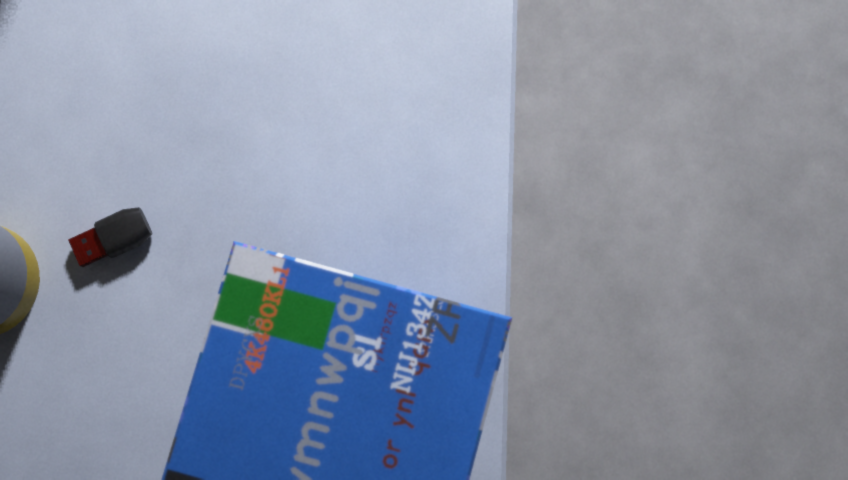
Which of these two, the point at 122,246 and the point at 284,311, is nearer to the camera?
the point at 284,311

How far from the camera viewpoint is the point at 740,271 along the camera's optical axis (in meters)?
1.105

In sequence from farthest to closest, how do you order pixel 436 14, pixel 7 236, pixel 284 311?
pixel 436 14 → pixel 7 236 → pixel 284 311

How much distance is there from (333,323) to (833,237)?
94.0cm

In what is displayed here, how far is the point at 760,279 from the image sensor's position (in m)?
1.103

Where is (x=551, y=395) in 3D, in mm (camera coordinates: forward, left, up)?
(1088, -122, -149)

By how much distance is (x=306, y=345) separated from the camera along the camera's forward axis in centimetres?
26.9

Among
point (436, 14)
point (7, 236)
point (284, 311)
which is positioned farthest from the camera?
point (436, 14)

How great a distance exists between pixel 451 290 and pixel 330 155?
7.4 centimetres

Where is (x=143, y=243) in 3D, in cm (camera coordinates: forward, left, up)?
(45.8, 11.4, -0.1)

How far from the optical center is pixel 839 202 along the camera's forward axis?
3.656 feet

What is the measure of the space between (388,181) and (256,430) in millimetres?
209

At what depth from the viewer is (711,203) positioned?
1.114 meters

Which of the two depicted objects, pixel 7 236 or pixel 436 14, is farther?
pixel 436 14

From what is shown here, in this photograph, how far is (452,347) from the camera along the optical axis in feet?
0.883

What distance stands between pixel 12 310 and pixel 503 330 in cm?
24.5

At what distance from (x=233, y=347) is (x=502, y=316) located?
0.064 m

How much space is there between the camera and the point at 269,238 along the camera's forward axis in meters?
0.459

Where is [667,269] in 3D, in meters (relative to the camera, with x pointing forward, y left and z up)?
(1.105, -0.238, -0.029)

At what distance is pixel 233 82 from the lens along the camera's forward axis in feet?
1.536

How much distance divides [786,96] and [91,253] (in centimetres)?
85.3

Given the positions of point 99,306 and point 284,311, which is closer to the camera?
point 284,311

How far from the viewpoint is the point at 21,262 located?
17.20 inches
